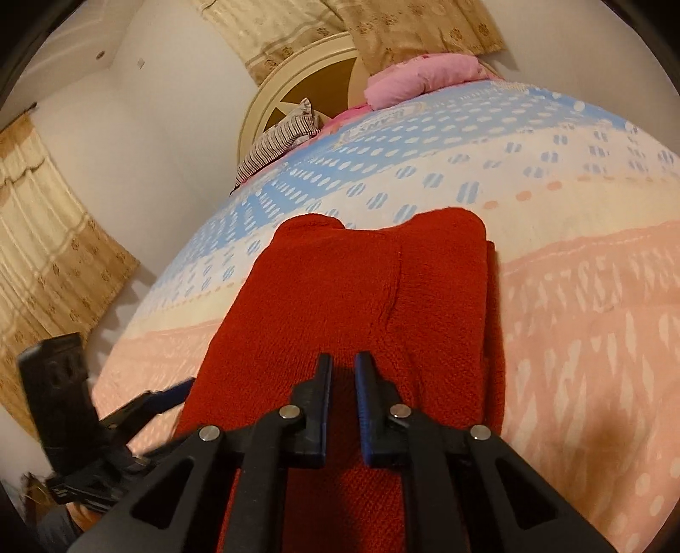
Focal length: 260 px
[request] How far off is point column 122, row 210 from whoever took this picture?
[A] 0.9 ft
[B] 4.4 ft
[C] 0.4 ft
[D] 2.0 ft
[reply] [B] 4.4 ft
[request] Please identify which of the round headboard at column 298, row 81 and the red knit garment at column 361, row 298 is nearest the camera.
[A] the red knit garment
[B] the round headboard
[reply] [A] the red knit garment
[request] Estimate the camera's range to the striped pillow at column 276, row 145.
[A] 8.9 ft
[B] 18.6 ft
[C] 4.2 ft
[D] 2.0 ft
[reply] [C] 4.2 ft
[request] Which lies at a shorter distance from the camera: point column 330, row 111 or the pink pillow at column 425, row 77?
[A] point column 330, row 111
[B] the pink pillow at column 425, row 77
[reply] [B] the pink pillow at column 425, row 77
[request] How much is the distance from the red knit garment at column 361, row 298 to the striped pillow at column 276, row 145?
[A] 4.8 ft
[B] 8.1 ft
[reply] [A] 4.8 ft
